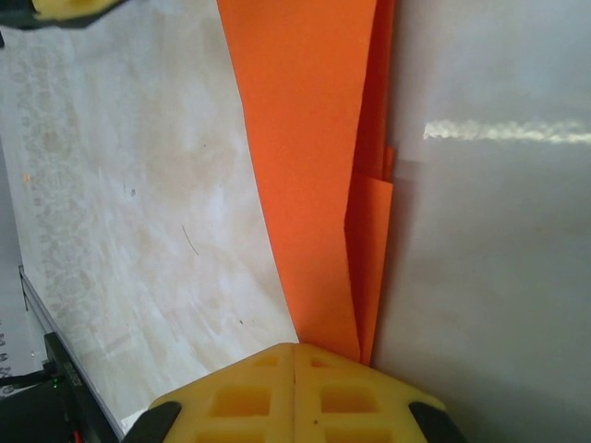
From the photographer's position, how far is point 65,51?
0.665 feet

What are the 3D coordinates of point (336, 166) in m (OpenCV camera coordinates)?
(0.008, -0.012, 0.071)

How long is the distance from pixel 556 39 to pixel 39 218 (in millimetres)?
412

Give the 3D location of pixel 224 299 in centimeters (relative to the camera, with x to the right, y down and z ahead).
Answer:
(-2.3, 2.4, 12.0)

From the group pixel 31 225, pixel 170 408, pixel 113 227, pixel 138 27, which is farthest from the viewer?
pixel 31 225

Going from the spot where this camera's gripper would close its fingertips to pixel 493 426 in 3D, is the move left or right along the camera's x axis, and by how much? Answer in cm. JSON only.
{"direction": "right", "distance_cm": 3.4}

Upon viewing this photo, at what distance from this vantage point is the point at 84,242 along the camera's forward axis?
23.6cm

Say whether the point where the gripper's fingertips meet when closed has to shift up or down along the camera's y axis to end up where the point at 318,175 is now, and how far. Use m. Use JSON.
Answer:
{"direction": "up", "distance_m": 0.046}

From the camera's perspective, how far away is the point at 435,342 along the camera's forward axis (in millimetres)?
68

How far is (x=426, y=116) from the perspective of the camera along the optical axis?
62 mm

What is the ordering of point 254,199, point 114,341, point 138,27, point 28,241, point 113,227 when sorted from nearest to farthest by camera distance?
point 254,199 → point 138,27 → point 113,227 → point 114,341 → point 28,241

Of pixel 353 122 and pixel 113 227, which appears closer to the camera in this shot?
pixel 353 122

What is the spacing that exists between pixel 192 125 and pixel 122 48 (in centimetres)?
6.2

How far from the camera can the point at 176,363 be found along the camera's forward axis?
157 mm

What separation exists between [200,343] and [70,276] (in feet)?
0.675

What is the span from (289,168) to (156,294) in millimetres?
111

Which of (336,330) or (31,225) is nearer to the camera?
(336,330)

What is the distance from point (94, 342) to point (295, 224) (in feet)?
0.815

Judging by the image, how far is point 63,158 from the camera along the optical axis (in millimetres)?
243

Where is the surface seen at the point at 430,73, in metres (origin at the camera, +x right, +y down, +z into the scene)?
(0.023, -0.026, 0.061)

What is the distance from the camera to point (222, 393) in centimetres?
6.9

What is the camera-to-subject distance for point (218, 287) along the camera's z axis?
0.398 feet

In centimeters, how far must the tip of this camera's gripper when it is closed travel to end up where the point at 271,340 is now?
1.4

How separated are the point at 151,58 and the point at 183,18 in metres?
0.026

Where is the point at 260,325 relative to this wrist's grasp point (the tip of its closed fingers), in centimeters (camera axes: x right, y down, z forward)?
(-1.1, -0.6, 1.4)

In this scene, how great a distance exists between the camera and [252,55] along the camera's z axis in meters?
0.079

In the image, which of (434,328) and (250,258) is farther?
(250,258)
